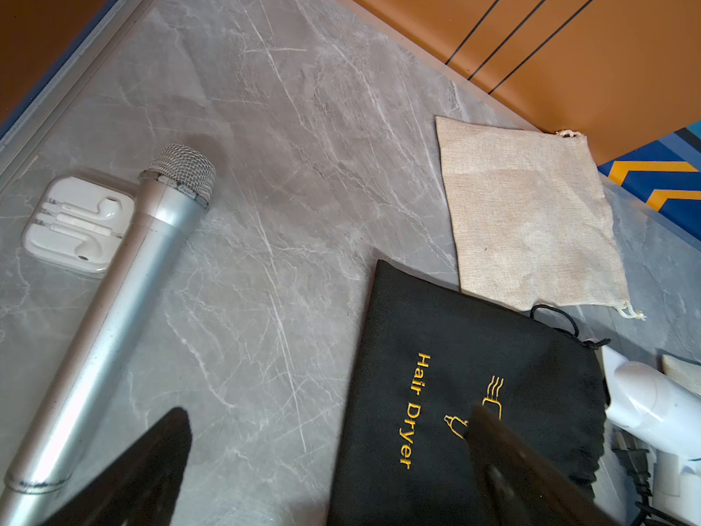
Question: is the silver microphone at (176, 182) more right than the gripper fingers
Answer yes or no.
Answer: no

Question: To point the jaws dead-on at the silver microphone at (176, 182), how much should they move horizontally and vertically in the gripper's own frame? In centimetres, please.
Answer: 10.3 centimetres left / 3.5 centimetres up

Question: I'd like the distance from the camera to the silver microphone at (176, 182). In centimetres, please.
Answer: 20.3 centimetres

